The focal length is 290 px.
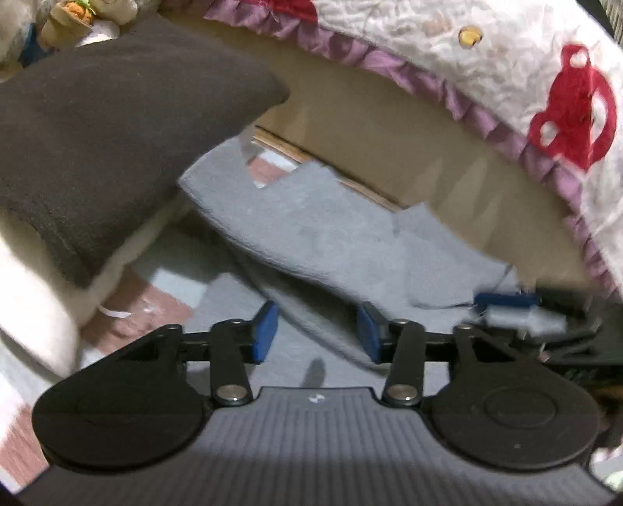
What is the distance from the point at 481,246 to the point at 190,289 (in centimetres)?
50.9

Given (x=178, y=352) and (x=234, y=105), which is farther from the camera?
(x=234, y=105)

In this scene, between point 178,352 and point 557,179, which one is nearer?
point 178,352

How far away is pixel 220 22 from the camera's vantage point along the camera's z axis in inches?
15.03

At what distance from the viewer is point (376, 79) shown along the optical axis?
0.40 metres

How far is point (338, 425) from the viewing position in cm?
5.2

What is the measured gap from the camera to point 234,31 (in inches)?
15.41

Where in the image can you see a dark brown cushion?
(117, 117)

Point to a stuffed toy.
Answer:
(74, 16)

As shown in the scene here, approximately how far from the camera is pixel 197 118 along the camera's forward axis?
0.645 feet

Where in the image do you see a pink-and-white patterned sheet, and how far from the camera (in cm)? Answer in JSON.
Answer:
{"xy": [155, 308], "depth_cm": 19.2}

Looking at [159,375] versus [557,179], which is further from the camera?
[557,179]

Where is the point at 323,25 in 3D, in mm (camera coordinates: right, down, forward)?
(16, -332, 351)

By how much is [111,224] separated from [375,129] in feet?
1.38

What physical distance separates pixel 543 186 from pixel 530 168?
58 mm

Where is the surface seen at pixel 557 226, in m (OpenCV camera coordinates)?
(0.479, -0.035, 0.421)

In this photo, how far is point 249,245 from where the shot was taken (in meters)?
0.19

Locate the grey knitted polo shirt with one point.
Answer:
[334, 232]

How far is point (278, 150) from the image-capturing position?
1.494 feet

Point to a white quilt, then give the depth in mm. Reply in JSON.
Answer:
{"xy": [506, 69], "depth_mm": 309}

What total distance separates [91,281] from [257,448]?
0.12 metres

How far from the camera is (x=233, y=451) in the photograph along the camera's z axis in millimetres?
43
